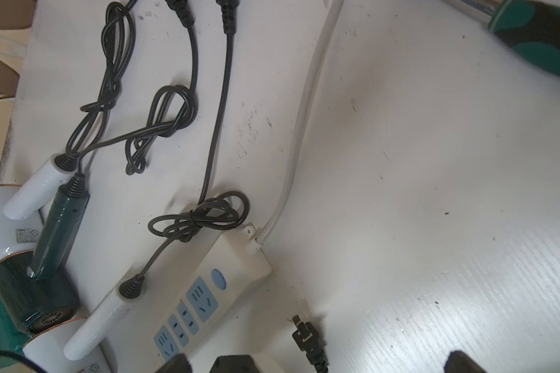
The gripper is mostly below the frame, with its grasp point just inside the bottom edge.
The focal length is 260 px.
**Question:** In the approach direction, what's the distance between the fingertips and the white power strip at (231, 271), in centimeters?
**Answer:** 12.8 cm

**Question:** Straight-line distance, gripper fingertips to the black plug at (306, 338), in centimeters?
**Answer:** 13.7 cm

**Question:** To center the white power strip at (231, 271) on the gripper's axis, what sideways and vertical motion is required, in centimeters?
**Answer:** 7.5 cm left, 5.3 cm down

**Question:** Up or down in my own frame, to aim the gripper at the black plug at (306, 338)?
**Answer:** down

